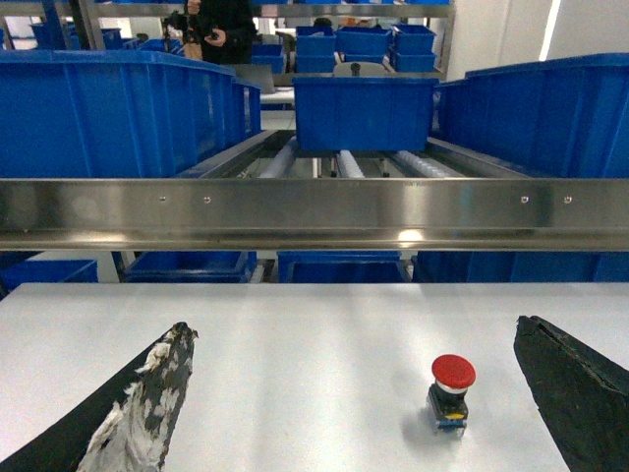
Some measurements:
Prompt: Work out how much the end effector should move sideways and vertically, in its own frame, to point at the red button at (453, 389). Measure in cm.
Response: right: 10.6 centimeters, down: 21.4 centimeters

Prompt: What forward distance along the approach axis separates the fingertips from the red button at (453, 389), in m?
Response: 0.157 meters

